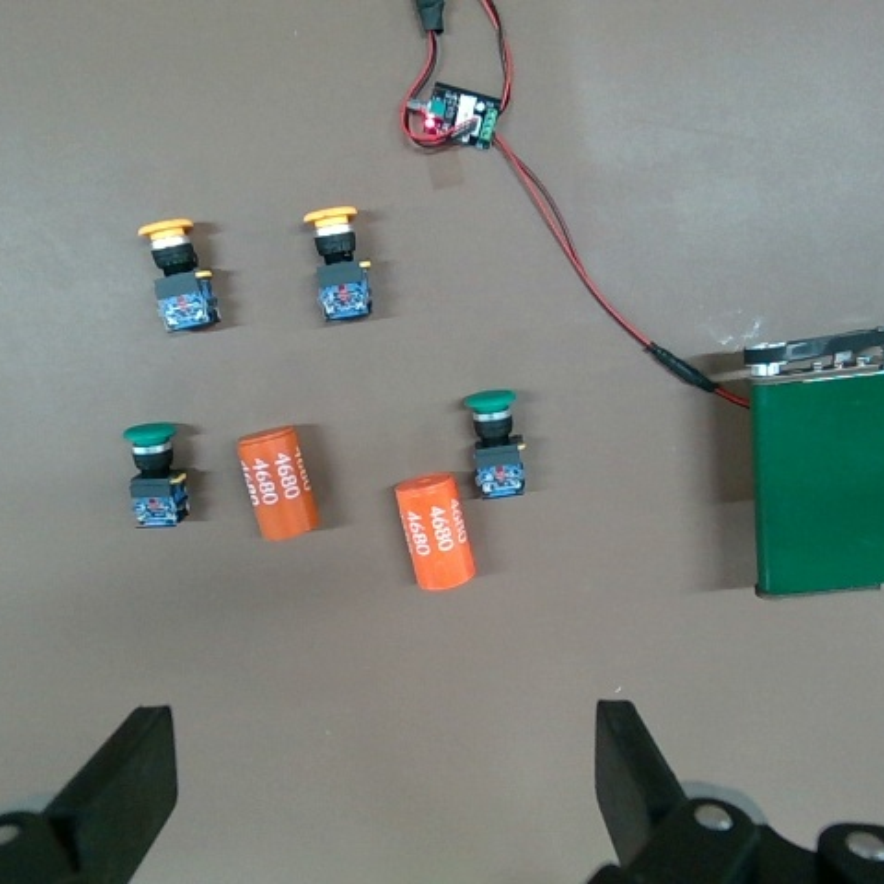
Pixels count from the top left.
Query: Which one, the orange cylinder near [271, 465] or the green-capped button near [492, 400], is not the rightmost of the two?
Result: the orange cylinder
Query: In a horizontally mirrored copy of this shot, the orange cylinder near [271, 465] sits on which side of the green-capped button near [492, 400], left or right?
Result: right
